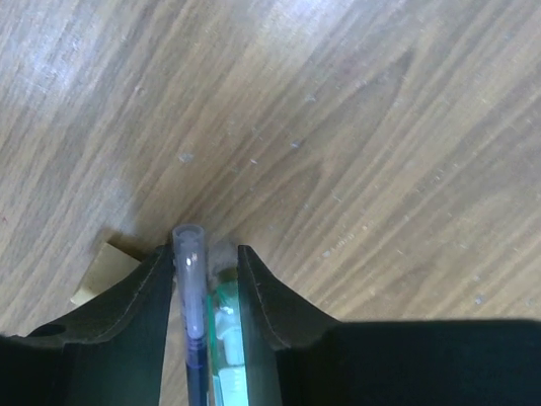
[request] Is the right half of the image free of the tan block at column 103, row 270?
[reply] Yes.
[request] For an observer opposite the camera and looking at it, does the thin dark pen at column 192, row 302 appear to the left of the tan block at column 103, row 270?
[reply] Yes.
